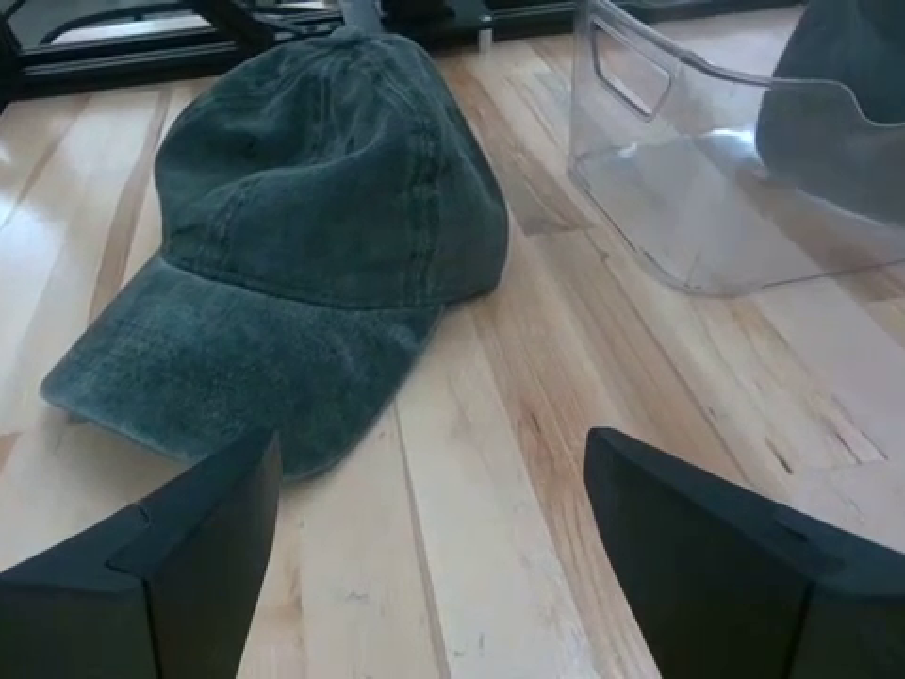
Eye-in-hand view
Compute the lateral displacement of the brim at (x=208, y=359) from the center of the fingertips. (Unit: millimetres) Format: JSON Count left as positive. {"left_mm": 74}
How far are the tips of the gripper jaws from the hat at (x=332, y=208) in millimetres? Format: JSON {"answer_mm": 161}
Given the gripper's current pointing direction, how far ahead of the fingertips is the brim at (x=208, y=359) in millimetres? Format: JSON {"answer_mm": 118}
